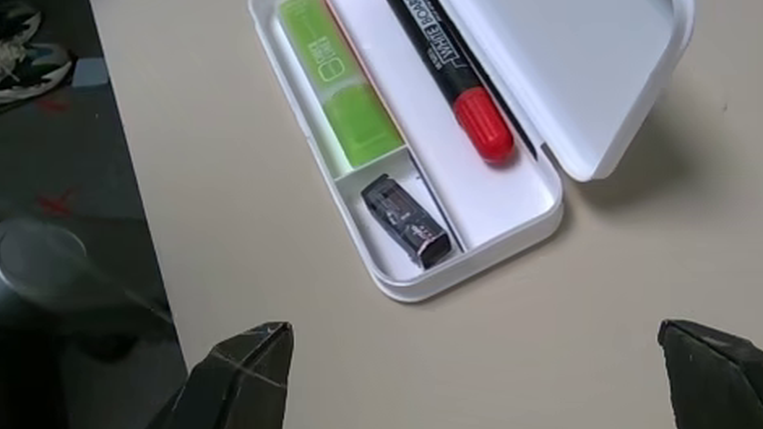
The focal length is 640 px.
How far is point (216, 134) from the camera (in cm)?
31.3
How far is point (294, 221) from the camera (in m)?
0.29
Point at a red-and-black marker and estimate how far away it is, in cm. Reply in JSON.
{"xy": [413, 0], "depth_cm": 30.4}
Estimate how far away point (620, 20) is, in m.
0.22
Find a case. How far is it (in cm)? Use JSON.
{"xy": [572, 12], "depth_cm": 24.0}
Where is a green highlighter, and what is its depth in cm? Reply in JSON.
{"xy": [356, 112], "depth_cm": 29.1}
